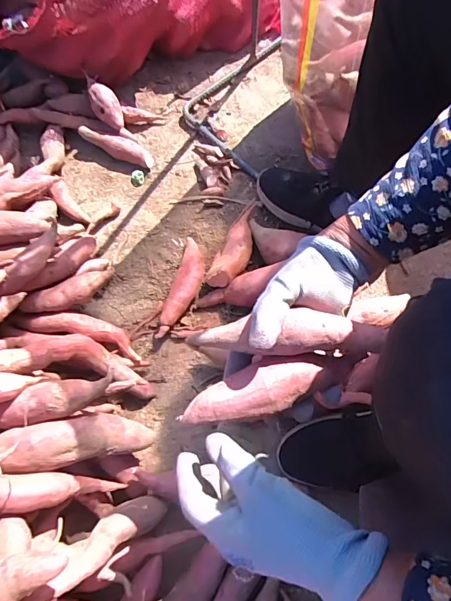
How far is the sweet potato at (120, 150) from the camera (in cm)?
75.3
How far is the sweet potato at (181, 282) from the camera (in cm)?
63.2
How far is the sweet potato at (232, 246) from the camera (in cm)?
65.4
